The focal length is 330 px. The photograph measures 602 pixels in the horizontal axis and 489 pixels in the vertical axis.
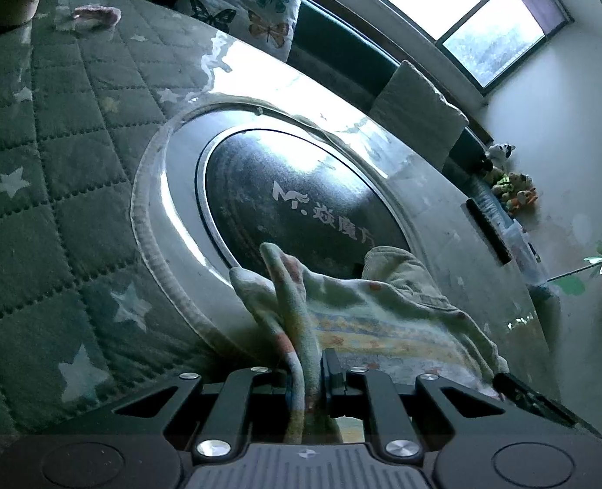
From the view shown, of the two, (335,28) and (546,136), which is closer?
(335,28)

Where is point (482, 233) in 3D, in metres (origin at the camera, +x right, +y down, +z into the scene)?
(0.381, -0.031, 0.604)

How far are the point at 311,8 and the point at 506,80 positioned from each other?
200.6 cm

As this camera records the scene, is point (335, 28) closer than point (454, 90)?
Yes

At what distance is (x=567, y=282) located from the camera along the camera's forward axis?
3.886 ft

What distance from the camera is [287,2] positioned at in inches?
49.38

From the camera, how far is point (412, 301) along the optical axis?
22.1cm

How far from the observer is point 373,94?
1.742 meters

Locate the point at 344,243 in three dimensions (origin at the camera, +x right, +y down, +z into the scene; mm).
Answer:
(37, -1, 275)

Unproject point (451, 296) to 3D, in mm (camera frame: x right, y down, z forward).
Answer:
(172, 57, 338)

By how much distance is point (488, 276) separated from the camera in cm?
47.4

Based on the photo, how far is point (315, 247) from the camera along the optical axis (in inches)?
9.87

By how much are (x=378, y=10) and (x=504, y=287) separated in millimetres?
2354

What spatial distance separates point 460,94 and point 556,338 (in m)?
2.134

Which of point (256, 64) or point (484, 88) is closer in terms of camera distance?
point (256, 64)

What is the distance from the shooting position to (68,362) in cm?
10.4

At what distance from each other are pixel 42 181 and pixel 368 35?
2.313 meters

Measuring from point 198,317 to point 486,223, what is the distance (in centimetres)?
65.7

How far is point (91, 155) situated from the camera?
17.1cm

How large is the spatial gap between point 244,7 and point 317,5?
1.813 ft

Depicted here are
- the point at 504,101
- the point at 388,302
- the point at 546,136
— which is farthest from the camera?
the point at 504,101

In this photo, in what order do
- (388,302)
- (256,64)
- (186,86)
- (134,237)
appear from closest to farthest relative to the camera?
(134,237)
(388,302)
(186,86)
(256,64)

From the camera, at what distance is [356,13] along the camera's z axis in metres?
1.779
